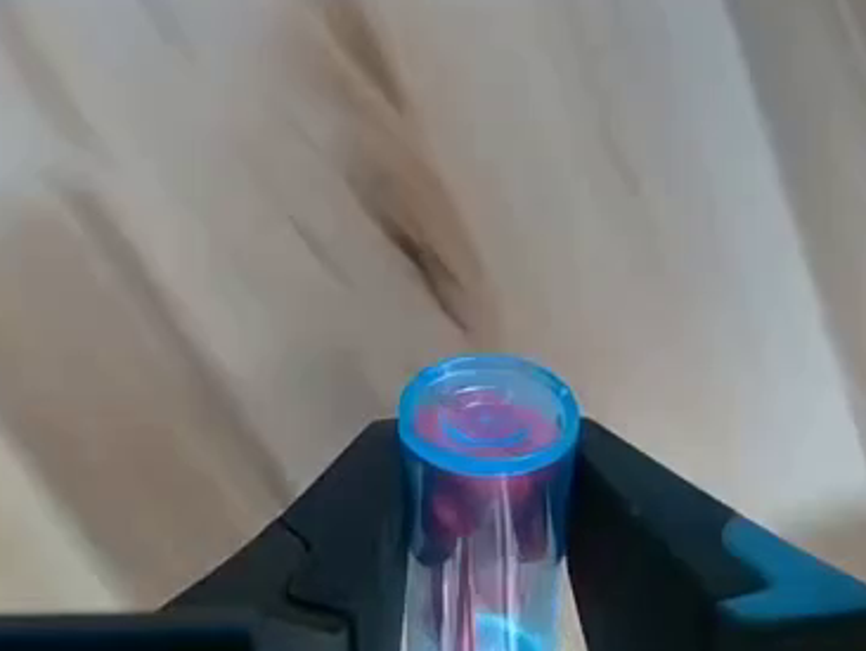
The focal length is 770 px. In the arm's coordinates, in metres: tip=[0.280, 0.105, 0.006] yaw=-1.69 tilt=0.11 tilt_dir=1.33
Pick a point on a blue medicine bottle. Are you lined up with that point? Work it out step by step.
Blue medicine bottle: pixel (486, 517)
Where the gripper would land: (490, 449)
Error right in the image ≈ 0.000 m
Error up in the image ≈ 0.002 m
Image right, in the arm's axes = (cos(yaw), sin(yaw)) = (cos(-1.69), sin(-1.69)) = (-0.119, -0.993)
Image up, in the arm's axes = (-sin(yaw), cos(yaw)) = (0.993, -0.119)
Move = error right × image right + error up × image up = 0.000 × (-0.119, -0.993) + 0.002 × (0.993, -0.119) = (0.002, 0.000) m
Goal = tip + move = (0.280, 0.105) + (0.002, 0.000) = (0.282, 0.105) m
Length of the move = √(0.002² + 0.000²) = 0.002 m
Lined up (within 0.02 m)? 0.002 < 0.02, so yes
